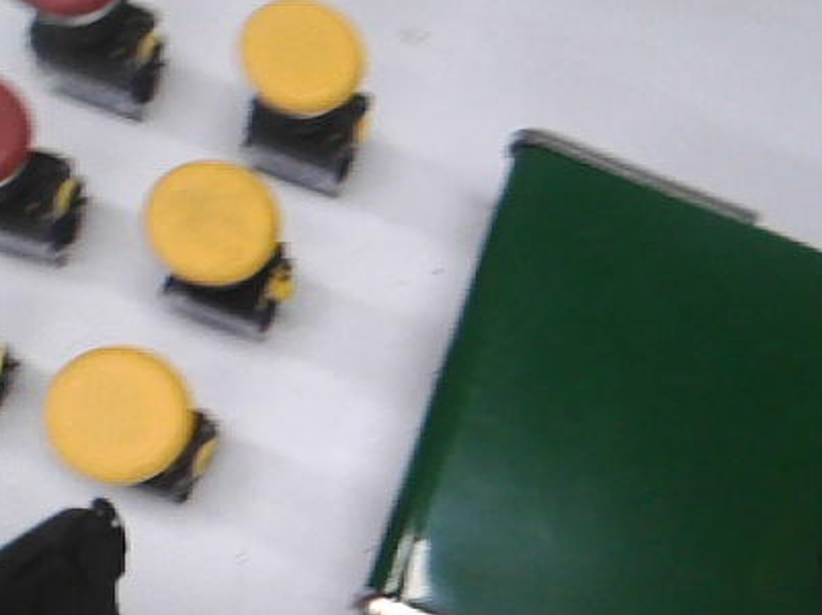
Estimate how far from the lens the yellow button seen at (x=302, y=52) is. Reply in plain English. The yellow button seen at (x=302, y=52) appears at a camera distance of 30.4 cm.
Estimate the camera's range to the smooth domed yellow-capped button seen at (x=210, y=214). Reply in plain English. The smooth domed yellow-capped button seen at (x=210, y=214) has a depth from the camera of 28.6 cm.
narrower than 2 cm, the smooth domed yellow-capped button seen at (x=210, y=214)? Nope
